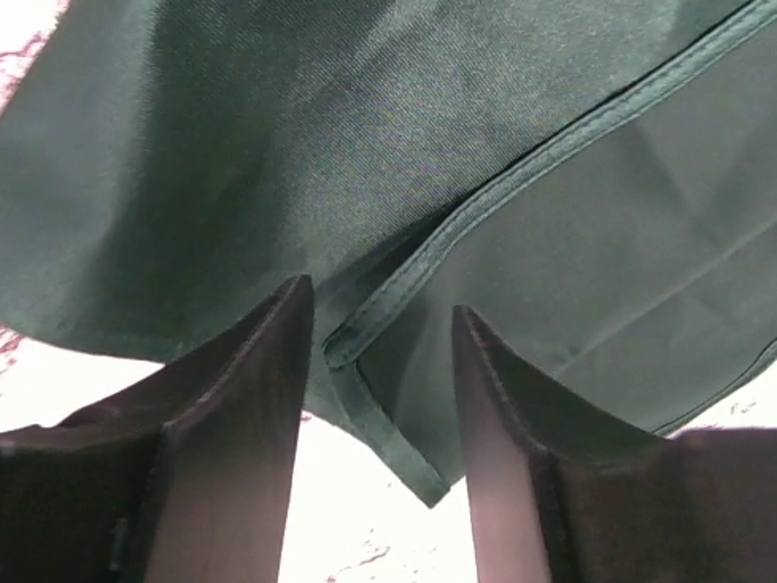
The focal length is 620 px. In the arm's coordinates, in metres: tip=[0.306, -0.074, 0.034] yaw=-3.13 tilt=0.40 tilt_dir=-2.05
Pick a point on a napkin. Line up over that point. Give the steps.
Napkin: at (369, 59)
Going straight down, the gripper lands at: (373, 301)
Gap right in the image ≈ 0.003 m
Gap up in the image ≈ 0.057 m
Image right, in the arm's axes = (cos(yaw), sin(yaw)) = (cos(-3.13), sin(-3.13)) = (-1.000, -0.012)
Image up, in the arm's axes = (-sin(yaw), cos(yaw)) = (0.012, -1.000)
Move = gap right · image right + gap up · image up = 0.003 · (-1.000, -0.012) + 0.057 · (0.012, -1.000) = (-0.002, -0.057) m
New position = tip + move = (0.306, -0.074) + (-0.002, -0.057) = (0.304, -0.131) m
Length of the move = √((-0.002)² + (-0.057)²) = 0.057 m
Lined up before moving (within 0.02 m)? 0.057 ≥ 0.02, so no
